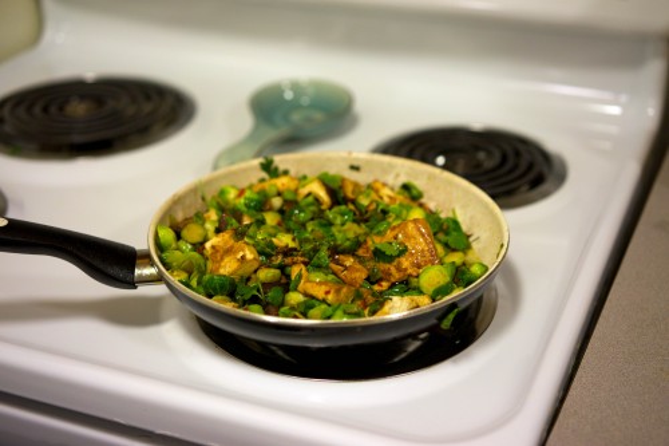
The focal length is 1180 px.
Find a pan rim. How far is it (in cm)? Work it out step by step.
Pixel: (351, 322)
Edges: (147, 236), (509, 241)
Apparent size = √((509 - 147)² + (241 - 236)²) = 362 px
Physical size ≈ 24.9 cm
Distance from the camera = focal length · physical size / apparent size = 1180 · 24.9 / 362 = 81.2 cm
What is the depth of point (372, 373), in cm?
82.4
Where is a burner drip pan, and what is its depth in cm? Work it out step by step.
Pixel: (365, 354)
Edges: (218, 346), (481, 335)
Apparent size = √((481 - 218)² + (346 - 335)²) = 263 px
Physical size ≈ 18.8 cm
Distance from the camera = focal length · physical size / apparent size = 1180 · 18.8 / 263 = 84.3 cm
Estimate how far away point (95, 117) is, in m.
1.196
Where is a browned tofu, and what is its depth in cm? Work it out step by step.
Pixel: (411, 257)
Edges: (375, 287), (431, 231)
Apparent size = √((431 - 375)² + (287 - 231)²) = 79 px
Physical size ≈ 5.8 cm
Distance from the camera = focal length · physical size / apparent size = 1180 · 5.8 / 79 = 86.6 cm
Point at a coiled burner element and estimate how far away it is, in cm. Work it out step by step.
Pixel: (486, 161)
Edges: (380, 145), (563, 180)
Apparent size = √((563 - 380)² + (180 - 145)²) = 186 px
Physical size ≈ 17.2 cm
Distance from the camera = focal length · physical size / apparent size = 1180 · 17.2 / 186 = 109.1 cm
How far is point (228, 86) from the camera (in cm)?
127.8
